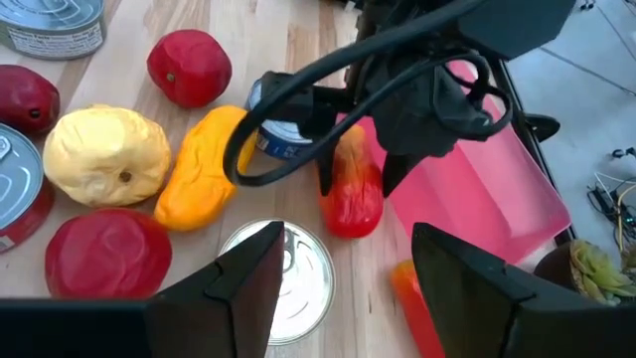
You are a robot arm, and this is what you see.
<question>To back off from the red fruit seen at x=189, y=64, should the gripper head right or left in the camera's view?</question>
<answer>right</answer>
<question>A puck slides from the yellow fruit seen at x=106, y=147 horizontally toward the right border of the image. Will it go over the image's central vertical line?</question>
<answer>yes</answer>
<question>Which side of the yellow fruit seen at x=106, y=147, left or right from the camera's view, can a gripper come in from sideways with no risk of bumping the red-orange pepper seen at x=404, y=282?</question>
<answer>left</answer>
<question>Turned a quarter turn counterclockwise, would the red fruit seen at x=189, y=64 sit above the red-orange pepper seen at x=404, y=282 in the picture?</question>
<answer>no</answer>
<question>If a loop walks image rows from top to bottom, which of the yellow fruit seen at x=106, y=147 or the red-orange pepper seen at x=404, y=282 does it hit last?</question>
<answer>the red-orange pepper</answer>
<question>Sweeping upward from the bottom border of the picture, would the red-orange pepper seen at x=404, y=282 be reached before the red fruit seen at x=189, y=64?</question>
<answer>yes</answer>
